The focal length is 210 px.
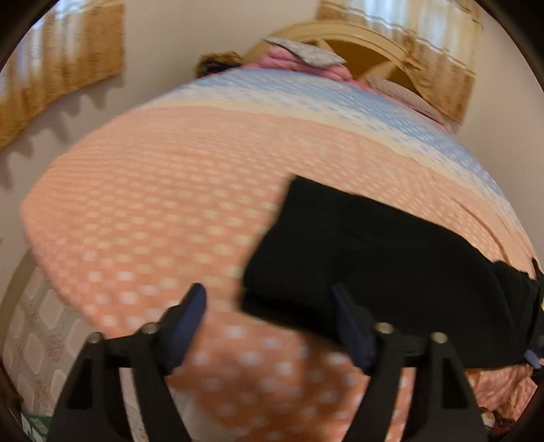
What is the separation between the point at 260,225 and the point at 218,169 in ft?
0.30

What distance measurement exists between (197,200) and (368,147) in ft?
1.02

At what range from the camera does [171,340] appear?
6.6 cm

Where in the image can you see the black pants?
(367, 258)

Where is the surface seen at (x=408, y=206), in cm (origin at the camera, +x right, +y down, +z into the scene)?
(18.9, -3.5, 22.4)

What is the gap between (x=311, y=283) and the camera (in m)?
0.12

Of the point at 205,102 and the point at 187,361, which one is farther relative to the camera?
the point at 205,102

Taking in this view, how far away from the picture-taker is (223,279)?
14.2 centimetres

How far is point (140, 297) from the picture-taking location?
0.12m

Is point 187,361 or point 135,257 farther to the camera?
point 135,257

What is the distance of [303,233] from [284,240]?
0.02 metres

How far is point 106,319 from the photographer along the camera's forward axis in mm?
108

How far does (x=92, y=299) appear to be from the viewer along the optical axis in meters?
0.11

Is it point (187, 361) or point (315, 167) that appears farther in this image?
point (315, 167)

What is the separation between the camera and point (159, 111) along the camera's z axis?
1.193 ft

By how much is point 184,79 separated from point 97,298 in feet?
6.68

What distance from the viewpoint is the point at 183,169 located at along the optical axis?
0.21 meters

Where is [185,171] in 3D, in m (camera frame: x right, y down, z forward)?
(-0.090, -0.069, 0.213)

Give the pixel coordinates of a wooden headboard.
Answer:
(356, 44)
